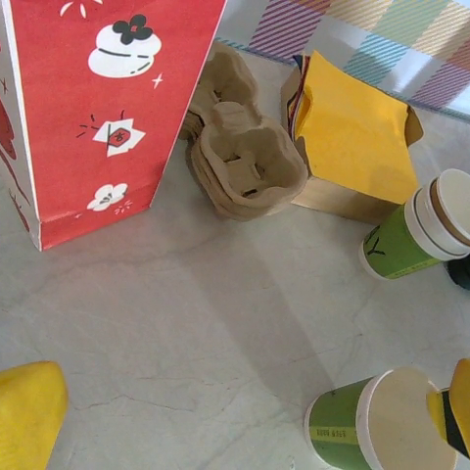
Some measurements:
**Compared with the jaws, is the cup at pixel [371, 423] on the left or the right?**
Right

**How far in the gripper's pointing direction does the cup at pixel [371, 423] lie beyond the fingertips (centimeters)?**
11.8 cm

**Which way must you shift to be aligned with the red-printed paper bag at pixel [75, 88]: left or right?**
Left

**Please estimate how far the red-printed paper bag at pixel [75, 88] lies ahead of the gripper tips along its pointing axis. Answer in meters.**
0.150 m

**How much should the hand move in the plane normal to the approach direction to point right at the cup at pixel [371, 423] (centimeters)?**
8.4 cm right, 16.8 cm down

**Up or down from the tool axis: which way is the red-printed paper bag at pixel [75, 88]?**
Up

